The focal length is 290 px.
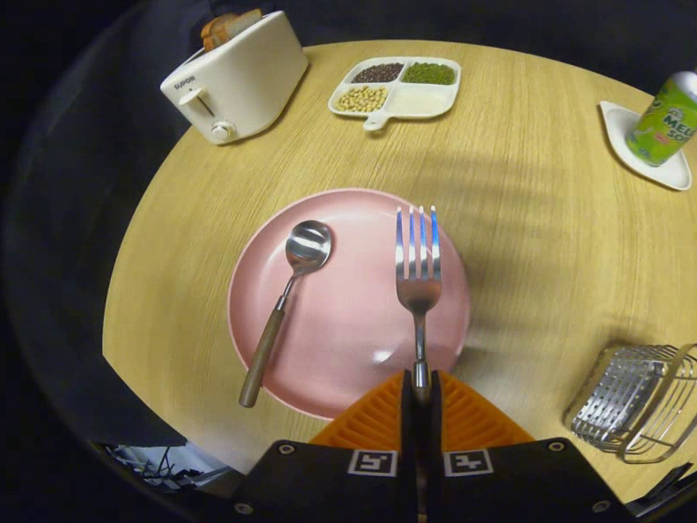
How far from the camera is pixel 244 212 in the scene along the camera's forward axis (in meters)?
0.321

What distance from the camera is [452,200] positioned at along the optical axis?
24.6 centimetres

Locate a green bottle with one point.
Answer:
(675, 115)

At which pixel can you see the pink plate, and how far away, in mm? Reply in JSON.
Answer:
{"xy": [353, 334], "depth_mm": 233}

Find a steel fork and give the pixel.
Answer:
[418, 259]

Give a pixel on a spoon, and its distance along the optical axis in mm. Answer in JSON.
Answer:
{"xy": [267, 345], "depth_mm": 223}

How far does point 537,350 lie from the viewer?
0.187 m

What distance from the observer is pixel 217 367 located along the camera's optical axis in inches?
10.97

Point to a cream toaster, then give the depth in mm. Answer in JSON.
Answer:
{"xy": [236, 79], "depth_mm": 251}

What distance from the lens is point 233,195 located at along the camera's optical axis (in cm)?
33.7

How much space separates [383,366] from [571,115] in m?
0.389

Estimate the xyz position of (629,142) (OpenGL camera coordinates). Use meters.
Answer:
(0.320, 0.170, -0.190)

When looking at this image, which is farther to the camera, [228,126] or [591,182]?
[228,126]

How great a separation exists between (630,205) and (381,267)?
0.268 m

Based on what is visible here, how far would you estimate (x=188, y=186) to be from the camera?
382 mm

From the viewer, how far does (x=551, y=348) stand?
183 millimetres

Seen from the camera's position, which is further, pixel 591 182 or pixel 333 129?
pixel 333 129

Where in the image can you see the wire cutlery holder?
[649,401]

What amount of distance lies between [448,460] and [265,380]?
7.83 inches

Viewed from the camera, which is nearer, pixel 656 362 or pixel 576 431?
pixel 656 362

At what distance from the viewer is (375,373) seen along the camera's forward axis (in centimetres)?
21.6

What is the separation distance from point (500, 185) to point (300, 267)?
0.204 m

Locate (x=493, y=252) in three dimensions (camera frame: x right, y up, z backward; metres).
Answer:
(0.122, 0.009, -0.221)
